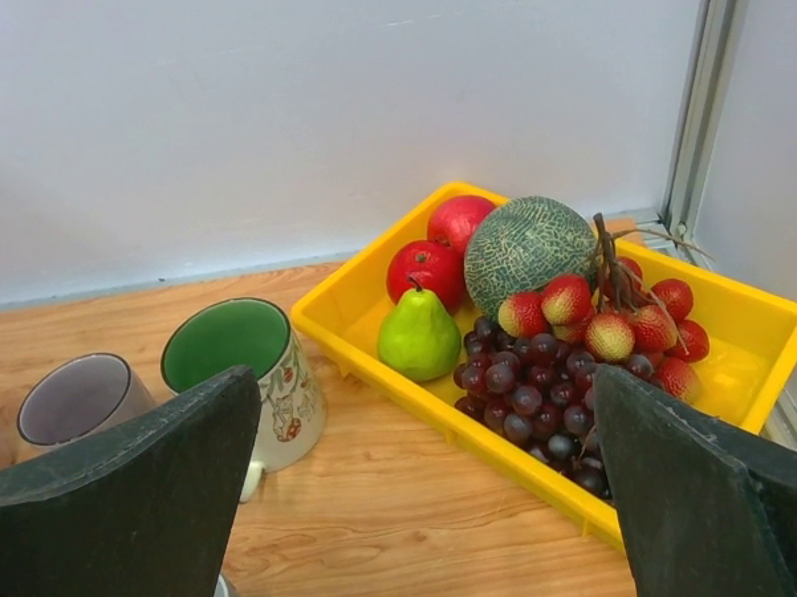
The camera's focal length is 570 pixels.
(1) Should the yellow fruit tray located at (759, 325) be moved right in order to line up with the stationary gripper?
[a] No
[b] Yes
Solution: [a] No
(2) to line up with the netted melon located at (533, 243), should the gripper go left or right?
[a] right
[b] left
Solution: [a] right
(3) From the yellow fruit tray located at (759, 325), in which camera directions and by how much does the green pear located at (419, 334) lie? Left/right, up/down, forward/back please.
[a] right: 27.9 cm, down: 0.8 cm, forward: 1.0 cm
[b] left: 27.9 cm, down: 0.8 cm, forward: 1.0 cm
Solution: [b] left: 27.9 cm, down: 0.8 cm, forward: 1.0 cm
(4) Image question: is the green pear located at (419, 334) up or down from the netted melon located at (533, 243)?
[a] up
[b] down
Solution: [b] down
